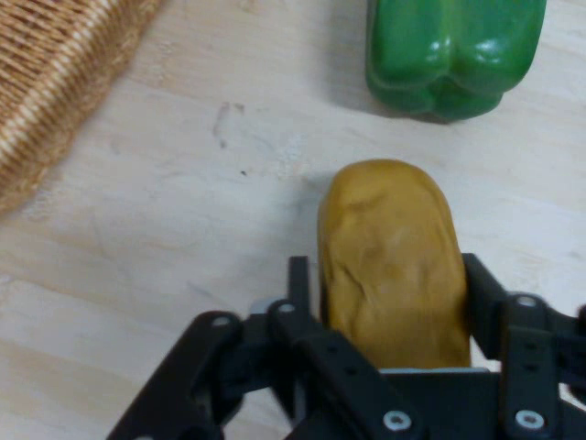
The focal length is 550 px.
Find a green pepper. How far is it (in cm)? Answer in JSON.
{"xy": [453, 55], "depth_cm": 20.1}
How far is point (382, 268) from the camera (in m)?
0.171
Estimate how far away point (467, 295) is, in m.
0.170
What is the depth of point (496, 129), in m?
0.247
